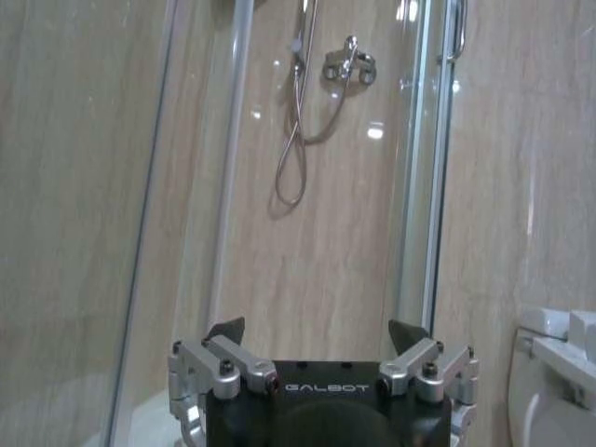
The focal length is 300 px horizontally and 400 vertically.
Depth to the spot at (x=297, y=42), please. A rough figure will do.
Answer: The camera is separated from the spot at (x=297, y=42) by 120 centimeters.
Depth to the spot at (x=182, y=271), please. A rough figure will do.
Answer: The camera is separated from the spot at (x=182, y=271) by 116 centimeters.
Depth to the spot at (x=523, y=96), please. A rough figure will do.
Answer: The camera is separated from the spot at (x=523, y=96) by 113 centimeters.
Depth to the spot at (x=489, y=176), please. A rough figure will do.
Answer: The camera is separated from the spot at (x=489, y=176) by 112 centimeters.
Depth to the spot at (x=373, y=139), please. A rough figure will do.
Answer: The camera is separated from the spot at (x=373, y=139) by 118 centimeters.
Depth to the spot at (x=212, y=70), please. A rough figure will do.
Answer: The camera is separated from the spot at (x=212, y=70) by 124 centimeters.
